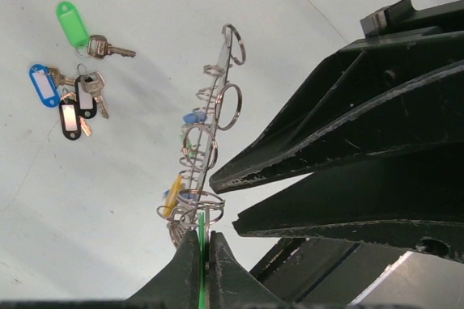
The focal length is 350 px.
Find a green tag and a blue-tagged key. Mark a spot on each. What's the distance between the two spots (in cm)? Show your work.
Green tag: at (72, 23), depth ≈ 37.7 cm
Blue-tagged key: at (41, 79), depth ≈ 39.2 cm
Gap in the image plane ≈ 7.0 cm
Depth gap = 39.2 - 37.7 = 1.5 cm
Straight-line distance = √(gap in the image plane² + depth gap²) = √(7.0² + 1.5²) = 7.2 cm
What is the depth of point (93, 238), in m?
0.458
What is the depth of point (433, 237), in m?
0.115
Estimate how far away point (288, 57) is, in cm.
39.6
